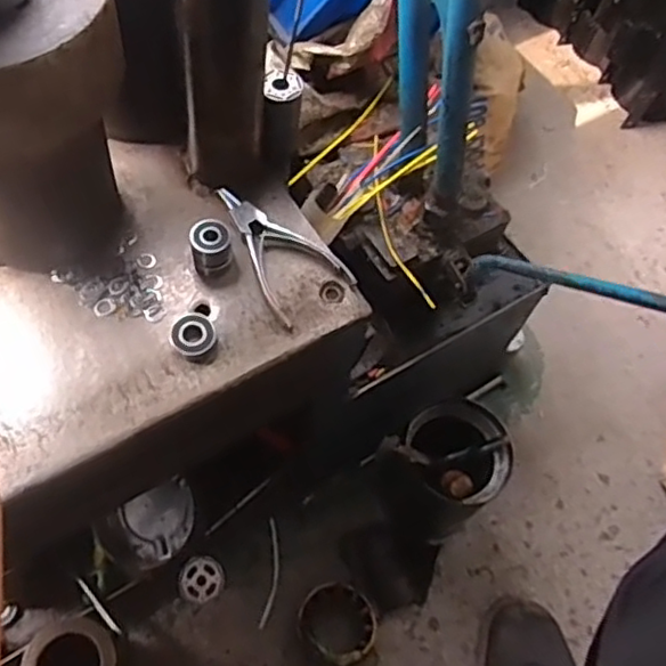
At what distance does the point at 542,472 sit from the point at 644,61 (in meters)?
0.781

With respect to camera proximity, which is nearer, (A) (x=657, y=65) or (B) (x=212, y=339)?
(B) (x=212, y=339)

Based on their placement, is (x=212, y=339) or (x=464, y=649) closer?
(x=212, y=339)

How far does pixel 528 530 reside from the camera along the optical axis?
0.944 meters

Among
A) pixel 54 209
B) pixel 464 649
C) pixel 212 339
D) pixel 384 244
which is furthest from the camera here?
pixel 464 649

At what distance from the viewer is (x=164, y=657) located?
32.56 inches

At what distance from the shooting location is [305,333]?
540mm

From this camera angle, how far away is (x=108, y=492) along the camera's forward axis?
83.9 centimetres

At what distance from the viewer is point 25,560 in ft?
2.640

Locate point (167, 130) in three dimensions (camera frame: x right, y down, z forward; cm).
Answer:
(-14.6, -17.8, 59.2)

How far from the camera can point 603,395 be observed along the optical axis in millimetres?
1054

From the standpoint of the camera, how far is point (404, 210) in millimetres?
710

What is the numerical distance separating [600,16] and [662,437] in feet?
2.610

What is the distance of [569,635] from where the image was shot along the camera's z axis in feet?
2.931

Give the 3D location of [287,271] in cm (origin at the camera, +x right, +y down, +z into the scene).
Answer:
(-3.7, -5.1, 56.4)

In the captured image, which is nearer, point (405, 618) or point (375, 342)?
point (375, 342)

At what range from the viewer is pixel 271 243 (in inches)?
22.39

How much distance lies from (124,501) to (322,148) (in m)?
0.471

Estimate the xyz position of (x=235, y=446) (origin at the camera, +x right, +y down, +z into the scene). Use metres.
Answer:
(-0.123, 0.137, 0.889)

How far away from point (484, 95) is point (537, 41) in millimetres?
480

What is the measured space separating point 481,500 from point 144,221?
473 mm

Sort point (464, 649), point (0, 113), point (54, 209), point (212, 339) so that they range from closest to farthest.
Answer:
1. point (0, 113)
2. point (54, 209)
3. point (212, 339)
4. point (464, 649)

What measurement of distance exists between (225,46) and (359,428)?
600 millimetres
